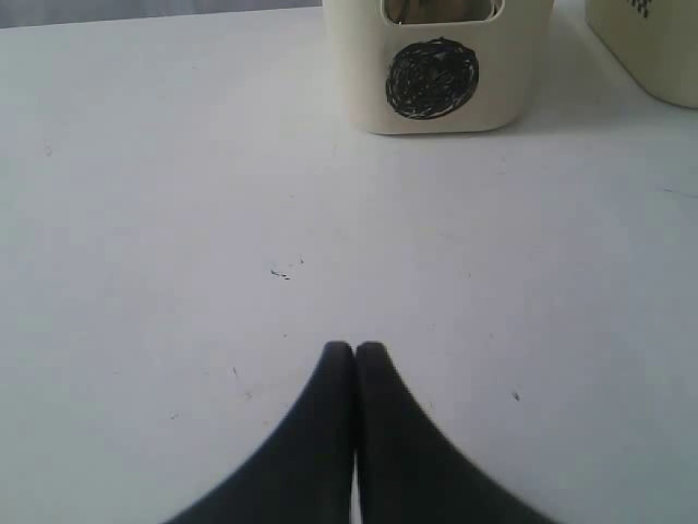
the circle bin at (436,98) in-plane gripper correction: right by 2.4 inches and up by 1.2 inches
